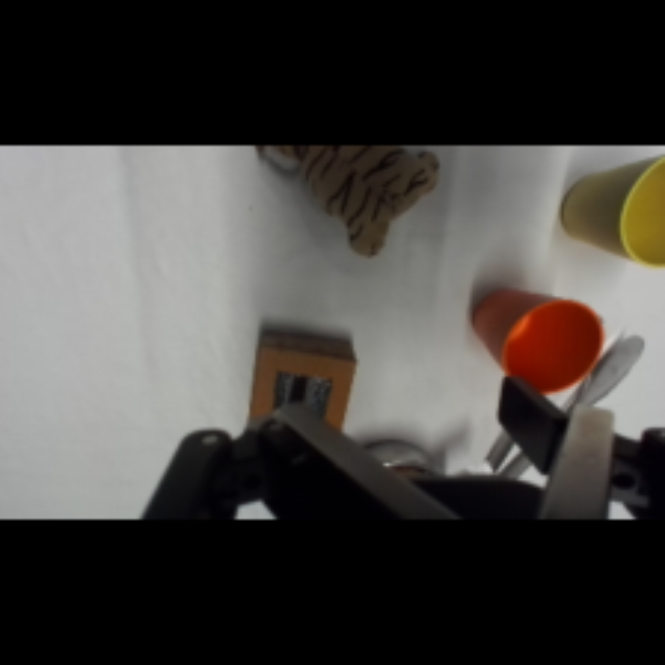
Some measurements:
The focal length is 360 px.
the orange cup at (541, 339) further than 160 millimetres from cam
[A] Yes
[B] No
A
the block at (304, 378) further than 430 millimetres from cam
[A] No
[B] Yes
A
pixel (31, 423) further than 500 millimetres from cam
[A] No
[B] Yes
A
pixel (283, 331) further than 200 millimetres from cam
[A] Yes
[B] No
A
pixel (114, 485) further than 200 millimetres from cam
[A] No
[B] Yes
B
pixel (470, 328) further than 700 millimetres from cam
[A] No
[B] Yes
A
